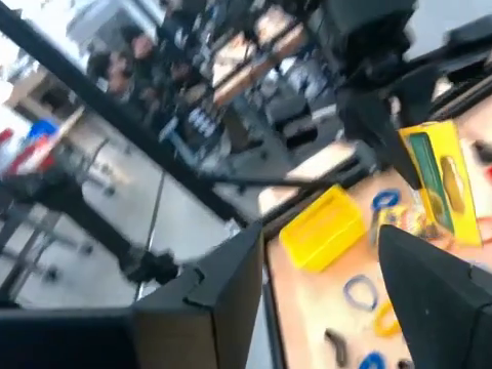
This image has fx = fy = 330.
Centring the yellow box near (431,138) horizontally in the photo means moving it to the left.
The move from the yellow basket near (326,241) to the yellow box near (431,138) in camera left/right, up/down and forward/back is 20 millimeters to the right, 142 millimeters up and 451 millimeters back.
